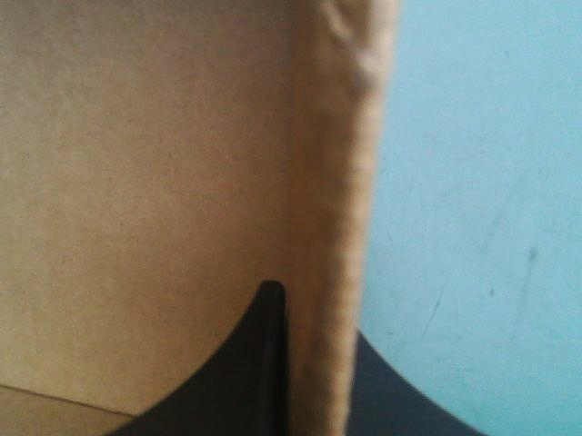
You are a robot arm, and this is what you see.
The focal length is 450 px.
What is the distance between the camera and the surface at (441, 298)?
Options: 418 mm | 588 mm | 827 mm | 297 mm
297 mm
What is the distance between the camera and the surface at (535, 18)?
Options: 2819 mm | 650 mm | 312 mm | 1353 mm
312 mm
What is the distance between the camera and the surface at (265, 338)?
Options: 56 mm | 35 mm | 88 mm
88 mm
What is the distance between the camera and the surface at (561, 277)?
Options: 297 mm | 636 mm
297 mm
